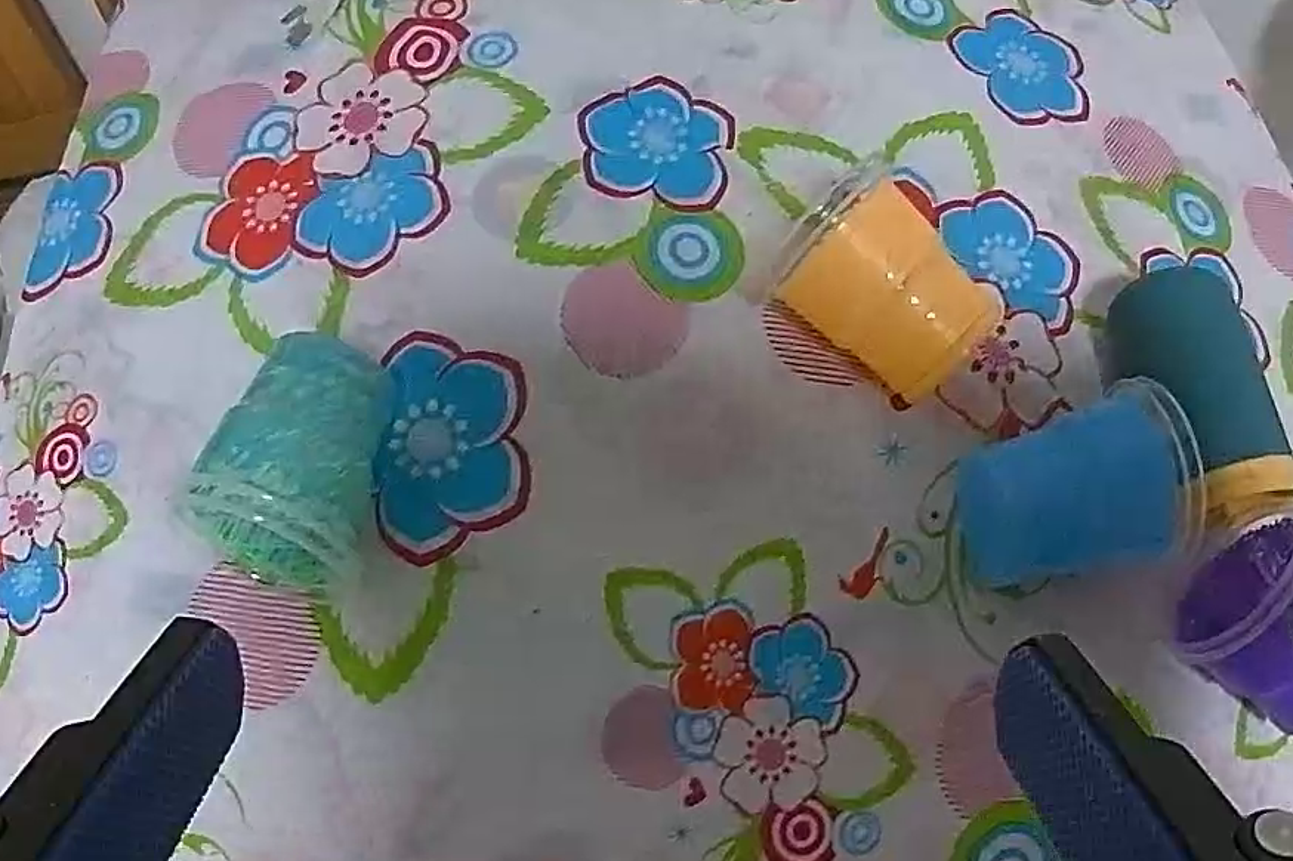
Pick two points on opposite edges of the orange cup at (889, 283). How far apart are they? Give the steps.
True span ≈ 5.8 cm
Endpoints: (832, 341), (938, 235)
Span in pixels = √((938 - 832)² + (341 - 235)²) = 150 px
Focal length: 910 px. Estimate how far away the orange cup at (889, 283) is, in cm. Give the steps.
Distance from the camera = focal length × true span / span in pixels = 910 × 5.8 / 150 = 35.2 cm
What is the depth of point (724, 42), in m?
0.458
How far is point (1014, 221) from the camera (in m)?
0.408
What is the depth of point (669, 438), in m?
0.358
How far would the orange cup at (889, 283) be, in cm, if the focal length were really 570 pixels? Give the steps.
Distance from the camera = focal length × true span / span in pixels = 570 × 5.8 / 150 = 22.0 cm
